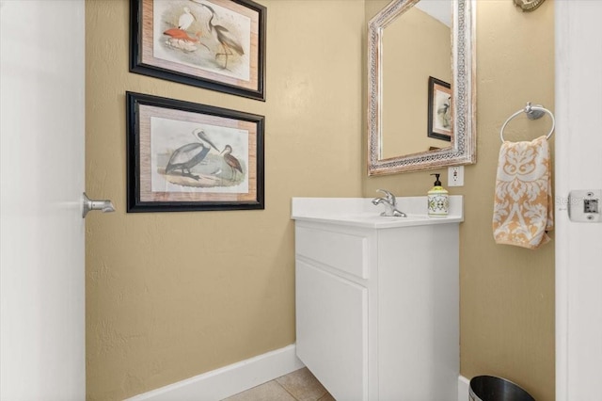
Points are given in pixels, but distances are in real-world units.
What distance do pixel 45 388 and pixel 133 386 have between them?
1141mm

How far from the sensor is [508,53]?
1118mm

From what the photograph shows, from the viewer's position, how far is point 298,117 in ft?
5.25

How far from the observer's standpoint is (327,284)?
127 centimetres

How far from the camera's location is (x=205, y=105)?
1312 mm

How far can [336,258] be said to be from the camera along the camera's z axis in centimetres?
121

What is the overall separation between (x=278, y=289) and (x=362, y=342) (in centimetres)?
61

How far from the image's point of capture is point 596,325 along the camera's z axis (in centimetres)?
48

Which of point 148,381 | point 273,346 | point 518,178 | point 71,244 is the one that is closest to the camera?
point 71,244

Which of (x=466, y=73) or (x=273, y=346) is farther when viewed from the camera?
(x=273, y=346)

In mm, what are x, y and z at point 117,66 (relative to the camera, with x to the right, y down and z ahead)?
(-753, -549, 1131)

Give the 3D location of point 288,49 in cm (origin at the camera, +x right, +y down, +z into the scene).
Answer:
(-7, -86, 157)

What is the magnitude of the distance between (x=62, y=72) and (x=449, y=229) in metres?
1.37

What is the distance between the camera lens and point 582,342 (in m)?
0.49

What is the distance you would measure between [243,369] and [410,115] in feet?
5.31

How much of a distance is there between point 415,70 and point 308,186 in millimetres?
861

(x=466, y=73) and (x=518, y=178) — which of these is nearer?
(x=518, y=178)

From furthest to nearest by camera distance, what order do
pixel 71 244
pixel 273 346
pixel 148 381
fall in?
pixel 273 346 → pixel 148 381 → pixel 71 244

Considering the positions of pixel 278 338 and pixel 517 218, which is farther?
pixel 278 338

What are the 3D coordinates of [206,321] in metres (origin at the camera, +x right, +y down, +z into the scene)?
(-0.46, 0.59, 1.34)

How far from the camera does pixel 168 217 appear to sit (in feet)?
4.09

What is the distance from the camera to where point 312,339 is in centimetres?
140

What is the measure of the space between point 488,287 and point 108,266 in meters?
1.60
